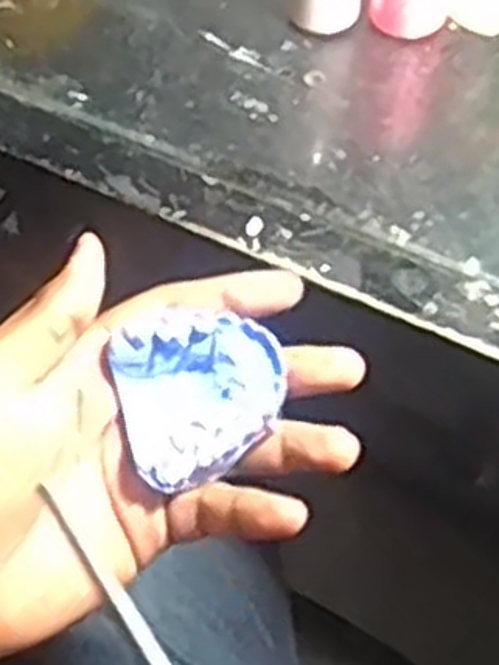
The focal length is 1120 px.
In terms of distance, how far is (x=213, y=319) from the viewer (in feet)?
1.292

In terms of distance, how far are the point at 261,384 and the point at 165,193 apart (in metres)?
0.155

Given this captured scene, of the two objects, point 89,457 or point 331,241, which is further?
point 331,241

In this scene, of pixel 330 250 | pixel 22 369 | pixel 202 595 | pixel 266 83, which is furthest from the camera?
pixel 202 595

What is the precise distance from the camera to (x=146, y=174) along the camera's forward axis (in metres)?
0.517

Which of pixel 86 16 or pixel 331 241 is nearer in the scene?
pixel 331 241

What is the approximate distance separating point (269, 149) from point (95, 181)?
0.084 meters

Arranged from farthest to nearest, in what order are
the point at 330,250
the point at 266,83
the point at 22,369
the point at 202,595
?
the point at 202,595, the point at 266,83, the point at 330,250, the point at 22,369

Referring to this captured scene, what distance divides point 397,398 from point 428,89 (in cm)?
16.1

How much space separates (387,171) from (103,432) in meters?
0.202

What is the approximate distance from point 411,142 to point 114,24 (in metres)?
0.172

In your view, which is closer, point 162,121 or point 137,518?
point 137,518

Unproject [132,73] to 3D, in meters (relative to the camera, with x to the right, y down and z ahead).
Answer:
(-0.059, -0.131, 0.555)

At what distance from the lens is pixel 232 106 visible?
1.786 ft

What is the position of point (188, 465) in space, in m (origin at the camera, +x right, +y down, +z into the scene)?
(-0.020, 0.044, 0.377)

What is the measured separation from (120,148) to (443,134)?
157mm

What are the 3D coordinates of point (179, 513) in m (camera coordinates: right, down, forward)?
(-0.024, 0.060, 0.384)

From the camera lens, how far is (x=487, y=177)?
20.48 inches

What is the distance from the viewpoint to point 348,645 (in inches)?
27.58

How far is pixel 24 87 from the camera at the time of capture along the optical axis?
21.54 inches

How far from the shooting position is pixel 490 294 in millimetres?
482

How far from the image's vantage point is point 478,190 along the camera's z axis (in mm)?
516

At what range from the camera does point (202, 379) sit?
0.398 m
